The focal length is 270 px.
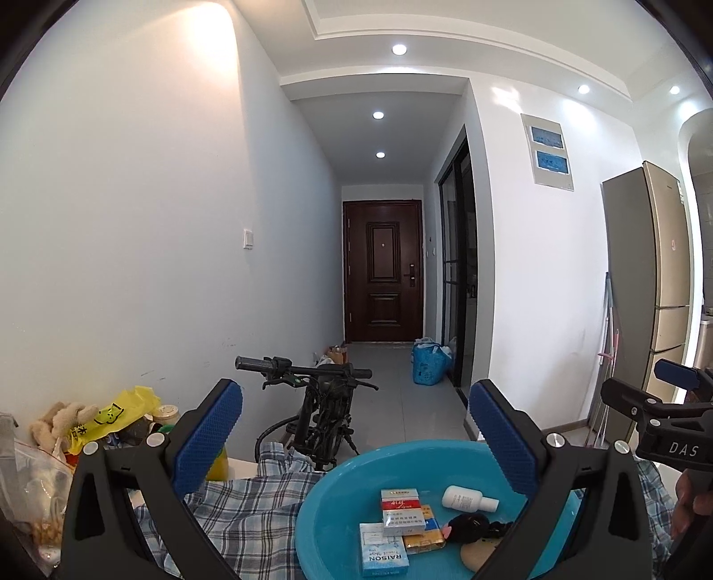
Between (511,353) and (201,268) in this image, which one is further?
(511,353)

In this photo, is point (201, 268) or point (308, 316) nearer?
point (201, 268)

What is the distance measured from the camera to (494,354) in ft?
4.631

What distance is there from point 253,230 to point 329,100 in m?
1.285

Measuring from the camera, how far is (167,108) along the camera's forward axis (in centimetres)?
54.2

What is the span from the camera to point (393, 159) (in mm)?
2949

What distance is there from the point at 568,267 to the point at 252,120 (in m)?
1.972

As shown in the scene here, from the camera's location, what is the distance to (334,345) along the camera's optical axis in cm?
344.4

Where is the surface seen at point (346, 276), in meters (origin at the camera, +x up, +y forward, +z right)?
(0.383, 4.160, -0.141)

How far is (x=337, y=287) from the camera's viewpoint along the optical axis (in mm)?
3700

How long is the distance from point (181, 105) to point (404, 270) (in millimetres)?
3696

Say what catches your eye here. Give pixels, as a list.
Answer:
- yellow bag [111,413]

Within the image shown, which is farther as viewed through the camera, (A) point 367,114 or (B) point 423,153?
(B) point 423,153

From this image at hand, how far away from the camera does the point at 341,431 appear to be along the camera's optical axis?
1.412m

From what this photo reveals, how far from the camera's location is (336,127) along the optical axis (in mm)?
2162

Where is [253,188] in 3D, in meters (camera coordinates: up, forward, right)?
(0.572, 1.242, -0.520)

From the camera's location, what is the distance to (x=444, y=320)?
3058 millimetres

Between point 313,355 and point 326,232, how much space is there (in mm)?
1382
